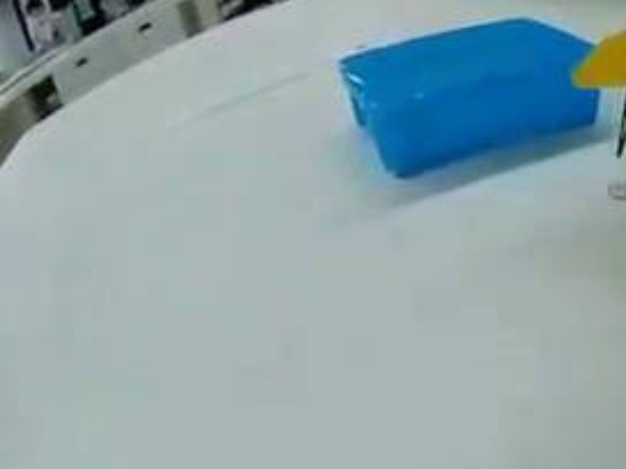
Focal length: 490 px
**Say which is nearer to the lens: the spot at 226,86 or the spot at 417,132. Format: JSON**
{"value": "spot at 417,132"}

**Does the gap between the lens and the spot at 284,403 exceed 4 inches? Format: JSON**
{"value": true}

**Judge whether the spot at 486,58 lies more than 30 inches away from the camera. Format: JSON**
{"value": false}

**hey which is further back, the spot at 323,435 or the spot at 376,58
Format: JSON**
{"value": "spot at 376,58"}

